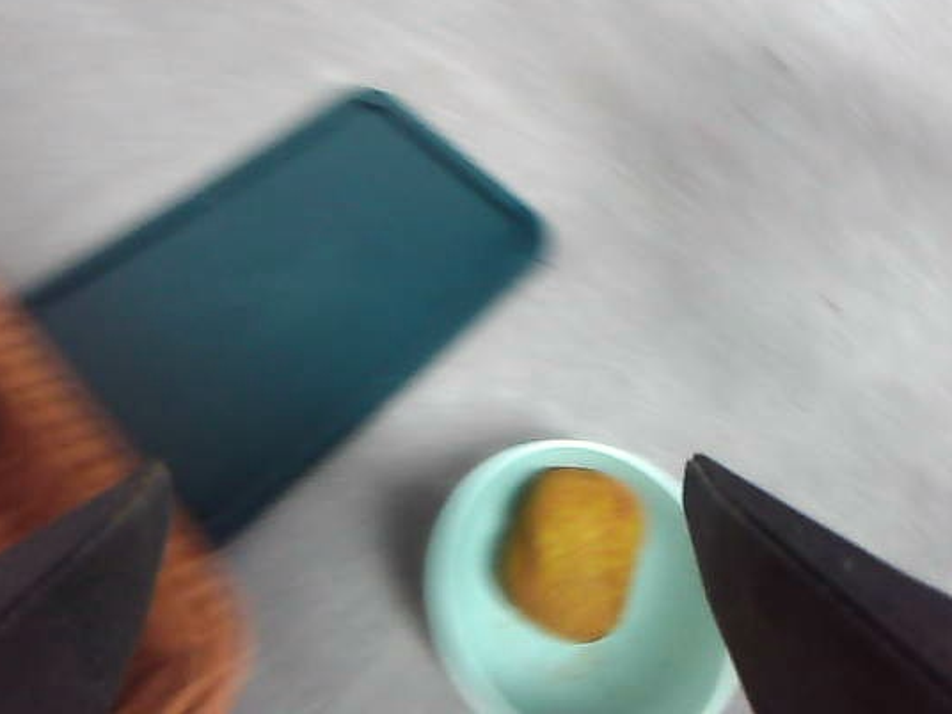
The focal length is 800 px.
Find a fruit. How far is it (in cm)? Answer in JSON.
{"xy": [569, 551], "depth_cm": 32.9}
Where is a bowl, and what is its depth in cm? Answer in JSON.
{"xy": [471, 572], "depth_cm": 36.4}
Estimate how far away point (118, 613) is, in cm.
10.5
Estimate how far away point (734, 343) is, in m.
0.444
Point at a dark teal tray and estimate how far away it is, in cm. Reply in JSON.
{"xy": [293, 306], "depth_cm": 41.9}
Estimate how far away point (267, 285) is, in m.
0.424
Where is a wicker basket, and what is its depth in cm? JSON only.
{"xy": [9, 483], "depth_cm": 34.9}
